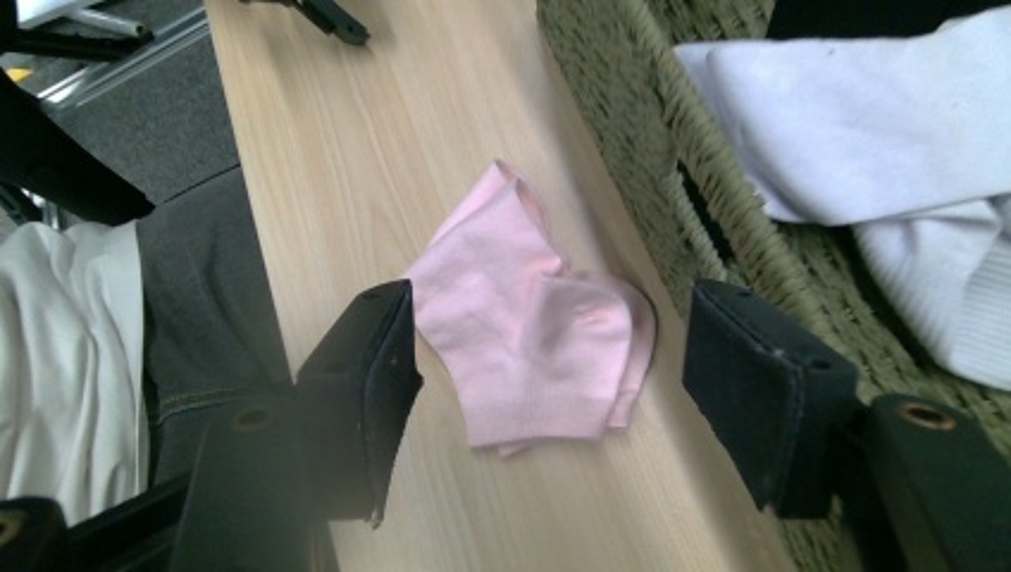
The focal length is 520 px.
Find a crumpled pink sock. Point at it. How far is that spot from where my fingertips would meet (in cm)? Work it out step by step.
Where the fingertips would meet: at (545, 325), depth ≈ 11.2 cm
Crumpled pink sock: at (525, 322), depth ≈ 25.2 cm
Ahead = object depth - fingertip depth = 25.2 - 11.2 = 14.0 cm
Right of the fingertips ≈ 0.2 cm
Down from the fingertips ≈ 0.9 cm
Distance = √(ahead² + right² + down²) = √(14.0² + 0.2² + 0.9²) = 14.0 cm
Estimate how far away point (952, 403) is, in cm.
20.9
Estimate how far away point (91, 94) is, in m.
1.28
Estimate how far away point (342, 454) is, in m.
0.07
